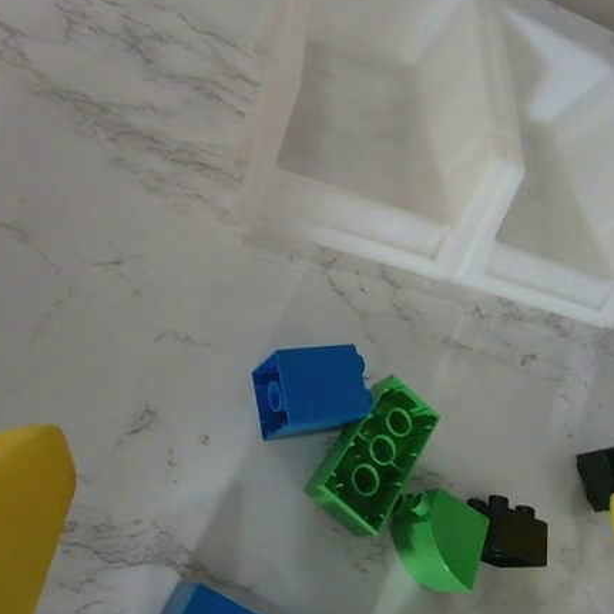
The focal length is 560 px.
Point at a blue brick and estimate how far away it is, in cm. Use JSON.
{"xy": [309, 389], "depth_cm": 22.9}
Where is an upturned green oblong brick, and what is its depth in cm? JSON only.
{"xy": [376, 455], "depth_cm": 25.3}
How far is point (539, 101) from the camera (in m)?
0.413
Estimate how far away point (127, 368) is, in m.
0.230
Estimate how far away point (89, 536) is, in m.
0.199
